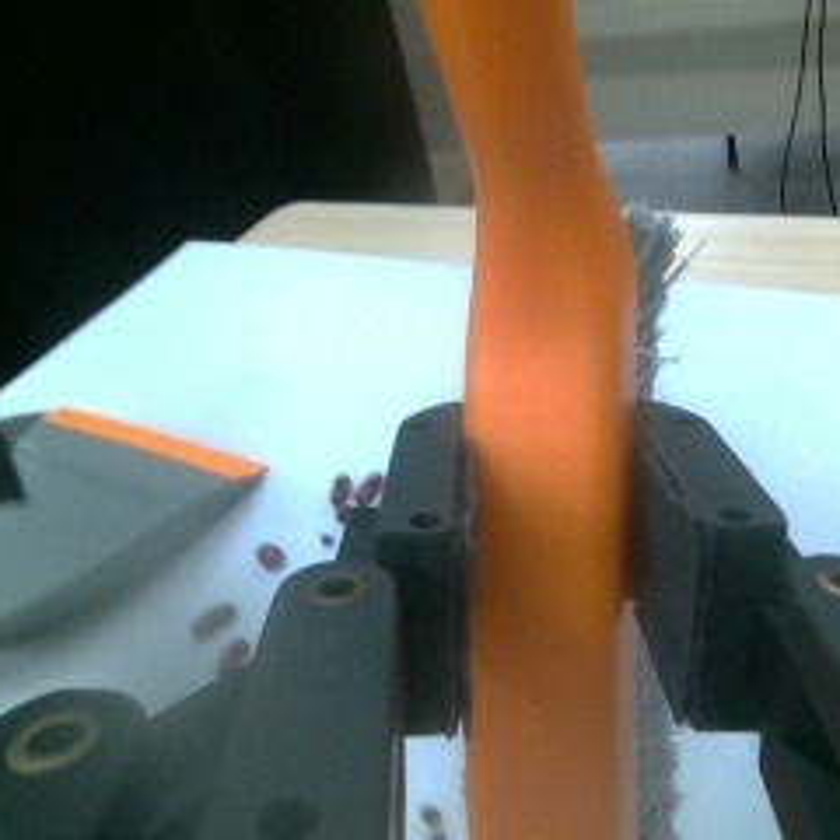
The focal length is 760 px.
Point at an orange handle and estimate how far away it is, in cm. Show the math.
Position in the image: (547, 386)
Edge pixels: (468, 422), (632, 413)
Span in pixels = √((632 - 468)² + (422 - 413)²) = 164 px
Real span ≈ 2.0 cm
Distance from the camera = focal length × real span / span in pixels = 760 × 2.0 / 164 = 9.3 cm
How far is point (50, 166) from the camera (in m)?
1.191
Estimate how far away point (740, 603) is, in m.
0.074
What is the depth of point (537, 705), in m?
0.090
